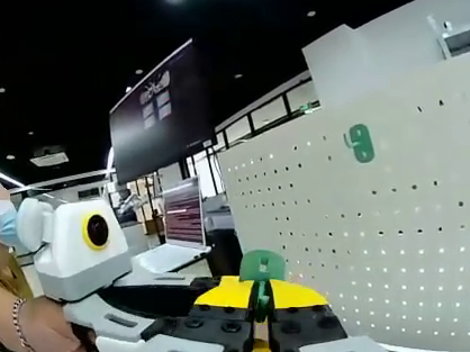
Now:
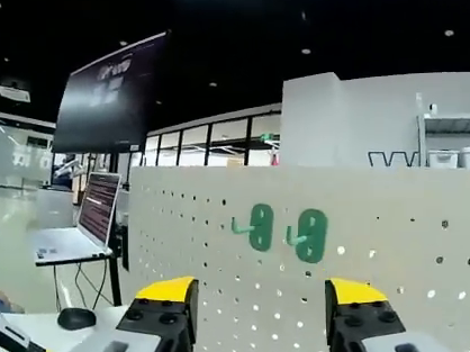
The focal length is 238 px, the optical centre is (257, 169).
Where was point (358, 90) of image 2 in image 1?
[372, 33]
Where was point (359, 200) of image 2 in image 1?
[422, 94]
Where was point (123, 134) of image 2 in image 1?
[190, 137]
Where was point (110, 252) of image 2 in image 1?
[209, 249]
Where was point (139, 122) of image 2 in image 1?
[203, 120]
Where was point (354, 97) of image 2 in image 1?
[372, 40]
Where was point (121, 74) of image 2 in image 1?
[165, 89]
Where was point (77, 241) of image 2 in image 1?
[172, 252]
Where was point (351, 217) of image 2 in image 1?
[422, 108]
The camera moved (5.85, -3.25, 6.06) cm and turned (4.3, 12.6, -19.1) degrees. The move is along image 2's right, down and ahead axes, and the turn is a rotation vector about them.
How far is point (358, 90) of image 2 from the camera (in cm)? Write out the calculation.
Same point in image 1: (372, 33)
Lens distortion: too large to triangulate
Depth ≈ 257.2 cm
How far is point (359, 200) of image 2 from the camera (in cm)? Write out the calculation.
Same point in image 1: (422, 94)
Lens distortion: too large to triangulate
Depth ≈ 16.5 cm
